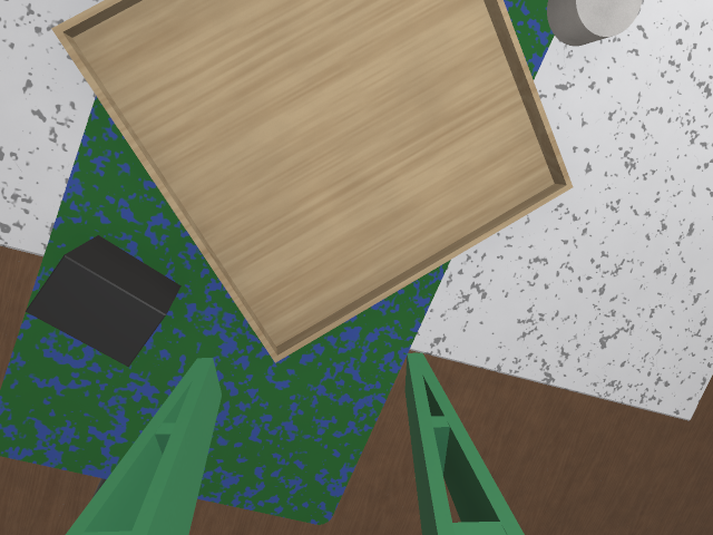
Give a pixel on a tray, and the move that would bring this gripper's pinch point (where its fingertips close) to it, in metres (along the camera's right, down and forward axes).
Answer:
(323, 139), offset (-0.014, -0.118, 0.243)

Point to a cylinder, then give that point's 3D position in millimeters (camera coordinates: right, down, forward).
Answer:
(589, 19), at (163, -173, 340)

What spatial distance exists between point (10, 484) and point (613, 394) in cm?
145.2

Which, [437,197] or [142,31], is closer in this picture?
[142,31]

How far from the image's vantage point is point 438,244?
39.3 centimetres

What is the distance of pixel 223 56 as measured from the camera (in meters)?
0.33

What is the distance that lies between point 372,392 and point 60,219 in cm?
27.1

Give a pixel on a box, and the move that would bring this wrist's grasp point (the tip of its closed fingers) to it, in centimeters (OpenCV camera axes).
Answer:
(105, 299), offset (-14.0, -0.6, 17.9)

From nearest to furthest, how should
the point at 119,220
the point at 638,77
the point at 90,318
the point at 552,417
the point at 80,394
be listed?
1. the point at 90,318
2. the point at 119,220
3. the point at 80,394
4. the point at 638,77
5. the point at 552,417

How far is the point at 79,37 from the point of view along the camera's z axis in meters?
0.31

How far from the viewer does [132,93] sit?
324 millimetres

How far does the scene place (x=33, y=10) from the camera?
305mm

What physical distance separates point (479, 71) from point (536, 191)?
0.11 meters

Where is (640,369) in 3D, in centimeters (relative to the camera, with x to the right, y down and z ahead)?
(27.2, 9.8, 46.9)

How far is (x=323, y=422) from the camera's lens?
41.5 cm

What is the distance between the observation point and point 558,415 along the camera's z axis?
1554 mm

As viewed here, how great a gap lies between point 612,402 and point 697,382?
1246 millimetres

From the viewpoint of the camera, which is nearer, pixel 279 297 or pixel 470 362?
pixel 279 297

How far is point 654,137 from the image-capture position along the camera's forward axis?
1.351 ft

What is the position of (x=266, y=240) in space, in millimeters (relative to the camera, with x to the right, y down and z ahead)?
(-67, -20, 365)
